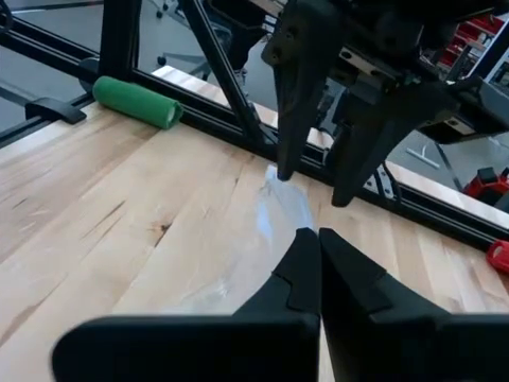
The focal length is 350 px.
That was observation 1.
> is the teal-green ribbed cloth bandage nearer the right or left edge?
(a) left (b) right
a
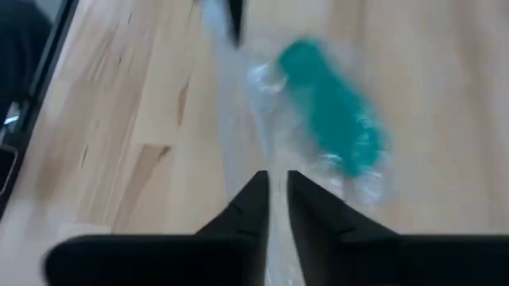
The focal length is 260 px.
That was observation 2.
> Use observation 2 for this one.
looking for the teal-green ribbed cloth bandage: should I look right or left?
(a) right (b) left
a
